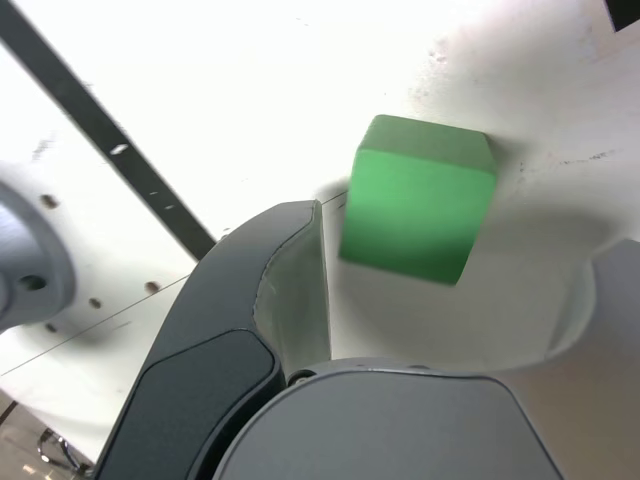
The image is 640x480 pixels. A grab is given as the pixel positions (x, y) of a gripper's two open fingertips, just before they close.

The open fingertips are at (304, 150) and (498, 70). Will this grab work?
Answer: No

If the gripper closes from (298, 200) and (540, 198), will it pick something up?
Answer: Yes

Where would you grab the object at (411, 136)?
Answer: [[329, 166], [502, 200]]

